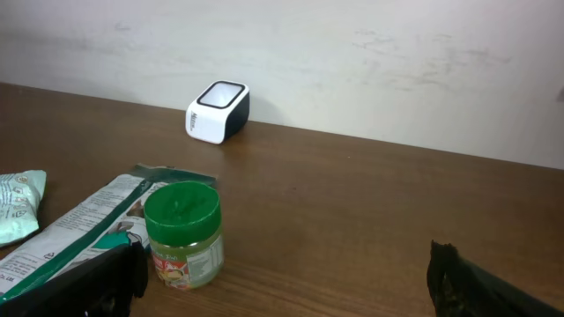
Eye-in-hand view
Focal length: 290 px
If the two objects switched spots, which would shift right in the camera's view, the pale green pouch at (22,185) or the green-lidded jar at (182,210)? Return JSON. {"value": "the pale green pouch"}
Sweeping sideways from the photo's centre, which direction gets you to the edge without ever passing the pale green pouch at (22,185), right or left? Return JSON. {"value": "right"}
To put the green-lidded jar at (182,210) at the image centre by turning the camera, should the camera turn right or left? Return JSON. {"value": "left"}
